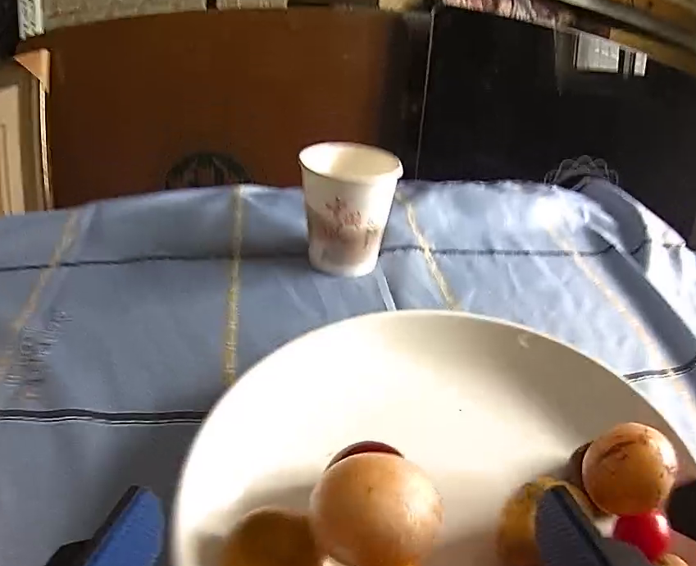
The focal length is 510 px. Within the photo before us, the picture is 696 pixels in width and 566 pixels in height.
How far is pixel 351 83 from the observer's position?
3.674ft

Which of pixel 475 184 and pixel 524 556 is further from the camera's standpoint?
pixel 475 184

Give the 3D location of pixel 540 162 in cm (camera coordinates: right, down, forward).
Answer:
(48.5, -31.8, 120.0)

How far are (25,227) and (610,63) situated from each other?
1.300 m

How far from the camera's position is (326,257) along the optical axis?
380mm

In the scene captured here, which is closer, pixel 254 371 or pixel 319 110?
pixel 254 371

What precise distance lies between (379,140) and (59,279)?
0.959 m

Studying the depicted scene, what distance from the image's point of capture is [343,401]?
0.257m

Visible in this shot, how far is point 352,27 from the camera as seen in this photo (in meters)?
1.058

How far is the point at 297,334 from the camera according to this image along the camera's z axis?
325 mm

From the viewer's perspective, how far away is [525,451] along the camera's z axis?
0.816 feet

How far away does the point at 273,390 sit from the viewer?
0.776ft

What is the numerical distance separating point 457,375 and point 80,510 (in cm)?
21.6

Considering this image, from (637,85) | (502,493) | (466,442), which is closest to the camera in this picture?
(502,493)

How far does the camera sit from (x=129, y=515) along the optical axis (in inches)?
3.57

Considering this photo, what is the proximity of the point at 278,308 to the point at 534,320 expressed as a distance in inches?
7.42

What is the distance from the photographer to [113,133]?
1049 millimetres

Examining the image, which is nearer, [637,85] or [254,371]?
[254,371]

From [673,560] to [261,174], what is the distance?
114.3 cm

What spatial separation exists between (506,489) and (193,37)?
110.0cm

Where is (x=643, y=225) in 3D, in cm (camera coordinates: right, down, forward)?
(32.7, -7.4, 49.2)

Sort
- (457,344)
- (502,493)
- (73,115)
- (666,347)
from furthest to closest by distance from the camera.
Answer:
(73,115) → (666,347) → (457,344) → (502,493)

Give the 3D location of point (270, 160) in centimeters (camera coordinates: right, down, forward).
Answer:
(-18.3, -29.5, 117.2)
